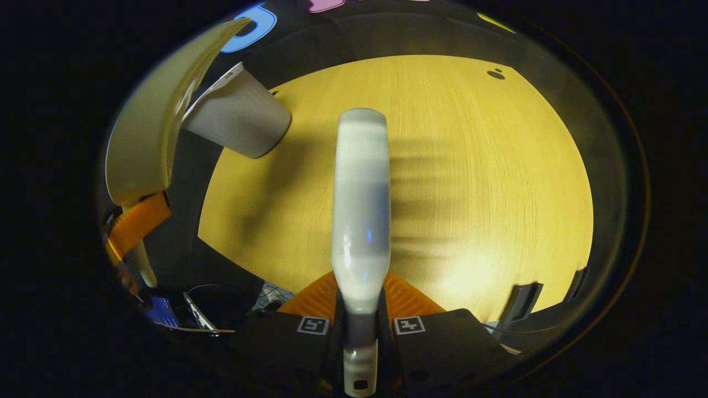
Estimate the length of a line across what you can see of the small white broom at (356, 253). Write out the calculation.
Real size ≈ 3.4 cm
Endpoints: (331, 253), (390, 253)
Size in pixels = 390 - 331 = 59 px
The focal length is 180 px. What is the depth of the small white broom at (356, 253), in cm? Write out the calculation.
Depth = focal length × real size / size in pixels = 180 × 3.4 / 59 = 10.4 cm
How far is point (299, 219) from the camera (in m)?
0.291
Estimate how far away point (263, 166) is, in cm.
36.3
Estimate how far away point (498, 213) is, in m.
0.179
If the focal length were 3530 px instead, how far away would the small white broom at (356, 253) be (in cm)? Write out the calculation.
Depth = focal length × real size / size in pixels = 3530 × 3.4 / 59 = 203.4 cm
